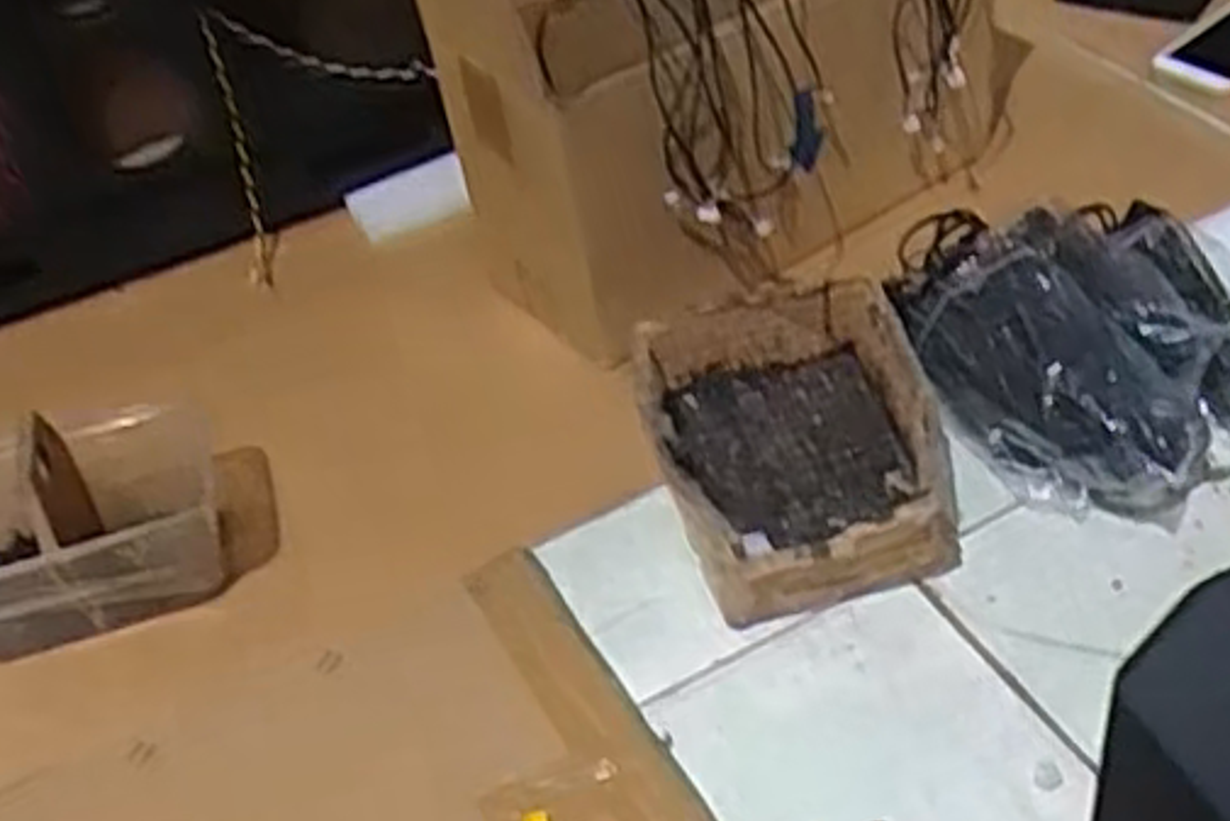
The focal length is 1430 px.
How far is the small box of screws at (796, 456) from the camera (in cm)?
89.1
